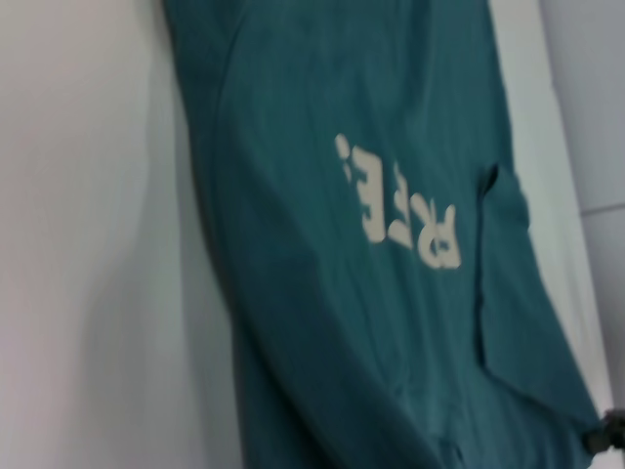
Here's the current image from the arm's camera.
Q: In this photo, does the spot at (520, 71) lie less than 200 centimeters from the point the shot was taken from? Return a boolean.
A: True
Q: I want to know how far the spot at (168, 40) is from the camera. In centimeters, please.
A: Roughly 25.4 centimeters.
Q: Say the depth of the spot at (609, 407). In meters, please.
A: Roughly 0.829 meters.
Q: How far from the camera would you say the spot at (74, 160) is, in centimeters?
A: Roughly 20.5 centimeters.
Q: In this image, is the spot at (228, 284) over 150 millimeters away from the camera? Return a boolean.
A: True
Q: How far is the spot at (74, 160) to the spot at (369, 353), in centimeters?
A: Roughly 17.4 centimeters.
